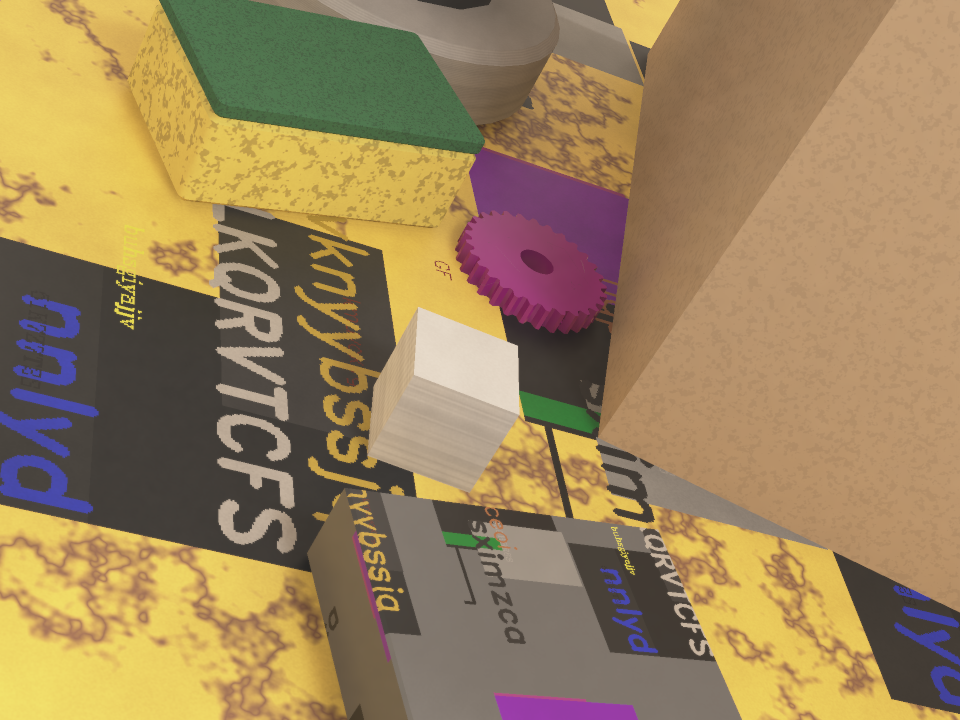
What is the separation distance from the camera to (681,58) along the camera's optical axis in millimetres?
666

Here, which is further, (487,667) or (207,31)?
(207,31)

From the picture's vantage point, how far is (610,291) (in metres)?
0.575

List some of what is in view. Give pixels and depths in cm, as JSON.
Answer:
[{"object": "block", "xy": [444, 400], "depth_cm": 43.7}, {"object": "gear", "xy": [530, 272], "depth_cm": 54.4}]

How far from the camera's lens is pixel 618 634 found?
1.310 ft

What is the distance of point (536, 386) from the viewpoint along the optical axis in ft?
1.675

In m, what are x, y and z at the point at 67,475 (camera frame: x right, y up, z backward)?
(-0.099, -0.028, -0.393)

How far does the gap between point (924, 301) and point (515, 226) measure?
153 millimetres

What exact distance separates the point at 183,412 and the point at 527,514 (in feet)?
0.306

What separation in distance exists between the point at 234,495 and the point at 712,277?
0.494 feet

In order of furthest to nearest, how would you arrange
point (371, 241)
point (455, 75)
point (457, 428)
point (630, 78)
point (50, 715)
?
point (630, 78), point (455, 75), point (371, 241), point (457, 428), point (50, 715)

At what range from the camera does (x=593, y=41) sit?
2.411 ft

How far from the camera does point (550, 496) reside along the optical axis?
0.472m

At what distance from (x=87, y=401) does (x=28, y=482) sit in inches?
1.39

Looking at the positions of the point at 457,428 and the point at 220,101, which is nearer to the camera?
the point at 457,428

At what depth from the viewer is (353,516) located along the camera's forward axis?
0.389 meters

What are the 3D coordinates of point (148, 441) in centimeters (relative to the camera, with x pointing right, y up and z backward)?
(-8.3, -2.1, -41.4)

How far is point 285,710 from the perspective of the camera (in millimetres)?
369
